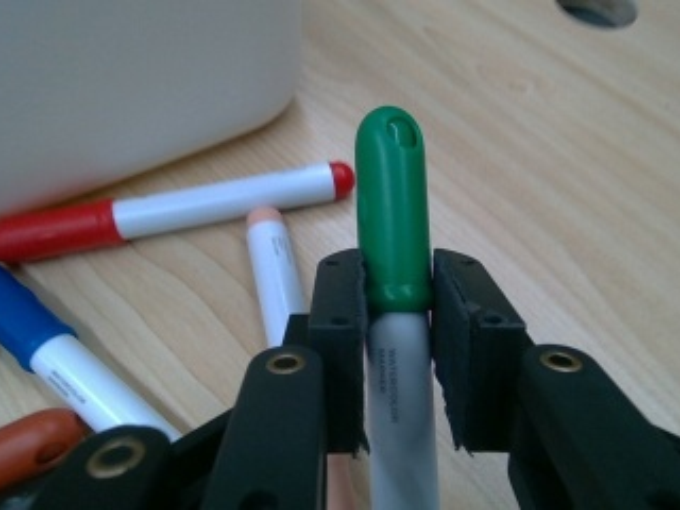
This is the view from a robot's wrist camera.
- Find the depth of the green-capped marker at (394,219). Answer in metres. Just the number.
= 0.100
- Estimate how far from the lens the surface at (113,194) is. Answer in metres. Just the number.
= 0.188
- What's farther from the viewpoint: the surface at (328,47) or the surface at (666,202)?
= surface at (328,47)
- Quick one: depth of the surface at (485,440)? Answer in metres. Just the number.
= 0.077
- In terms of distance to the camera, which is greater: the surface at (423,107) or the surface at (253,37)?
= surface at (423,107)
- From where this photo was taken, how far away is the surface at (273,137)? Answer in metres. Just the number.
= 0.207
